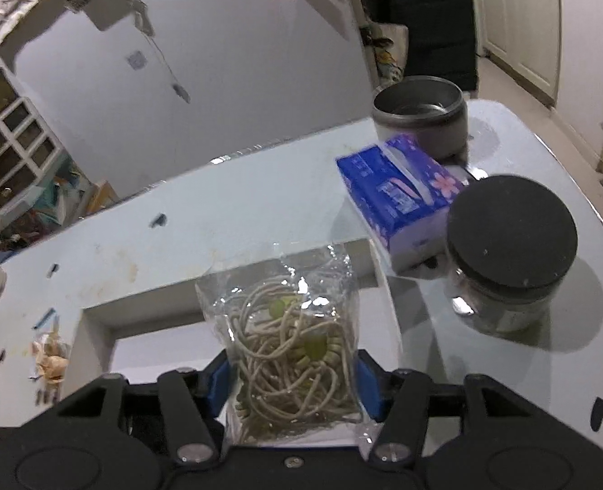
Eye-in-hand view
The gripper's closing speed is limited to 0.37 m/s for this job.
**How far apart, point to point, are the point at (52, 356) and pixel (143, 163) (mm)? Answer in JSON.**
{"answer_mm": 1004}

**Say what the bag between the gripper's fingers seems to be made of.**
Clear plastic

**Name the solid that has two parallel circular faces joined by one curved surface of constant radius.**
A cylinder

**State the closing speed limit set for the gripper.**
0.37 m/s

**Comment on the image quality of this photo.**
The image is a little soft and grainy, with bright glare on the shiny surfaces.

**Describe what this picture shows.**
A gripper with blue fingertips holds a clear bag of pale, cord-like strands over a shallow white box on a white table, with a few containers nearby.

